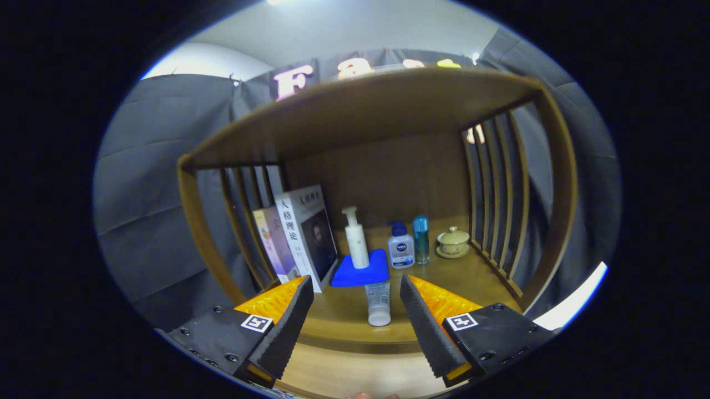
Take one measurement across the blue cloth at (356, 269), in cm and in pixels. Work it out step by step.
Real size ≈ 13.0 cm
Opposite edges: (334, 274), (387, 264)
Size in pixels = √((387 − 334)² + (274 − 264)²) = 54 px
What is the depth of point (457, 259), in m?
0.397
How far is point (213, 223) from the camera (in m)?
0.669
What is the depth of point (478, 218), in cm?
40.6
